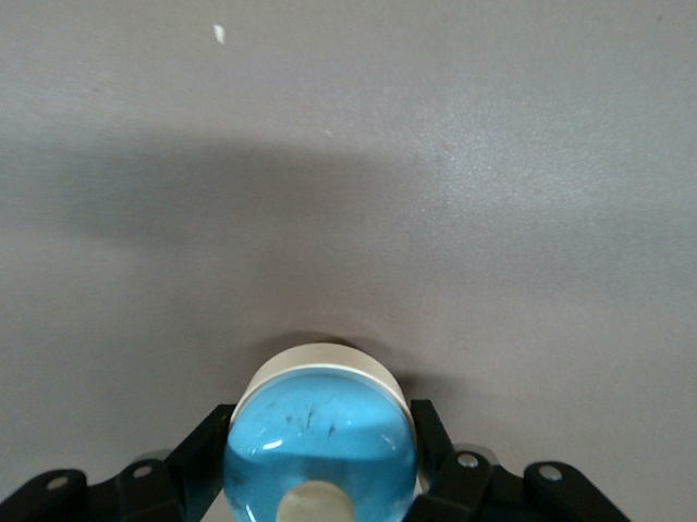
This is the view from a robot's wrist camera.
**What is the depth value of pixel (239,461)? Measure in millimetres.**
About 119 mm

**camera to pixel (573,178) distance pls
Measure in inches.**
About 5.7 in

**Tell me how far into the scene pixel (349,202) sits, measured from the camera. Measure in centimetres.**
About 14.5 cm

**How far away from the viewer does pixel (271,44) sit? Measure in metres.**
About 0.135 m

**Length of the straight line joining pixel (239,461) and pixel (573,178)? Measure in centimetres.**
About 14.2 cm

